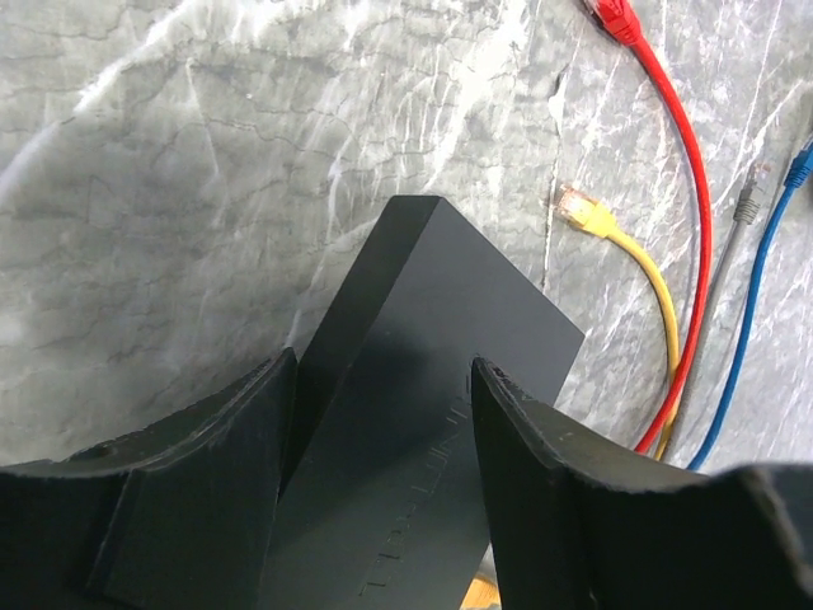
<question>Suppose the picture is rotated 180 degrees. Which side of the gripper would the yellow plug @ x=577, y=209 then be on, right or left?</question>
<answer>Left</answer>
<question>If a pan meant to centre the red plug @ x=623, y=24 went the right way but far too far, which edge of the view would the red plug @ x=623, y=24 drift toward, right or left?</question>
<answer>Left</answer>
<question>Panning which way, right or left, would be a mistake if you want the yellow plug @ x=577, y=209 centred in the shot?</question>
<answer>Left</answer>
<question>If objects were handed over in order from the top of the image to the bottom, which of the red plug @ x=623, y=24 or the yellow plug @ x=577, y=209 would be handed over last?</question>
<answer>The yellow plug</answer>
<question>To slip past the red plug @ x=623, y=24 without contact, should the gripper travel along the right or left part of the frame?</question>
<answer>Left</answer>
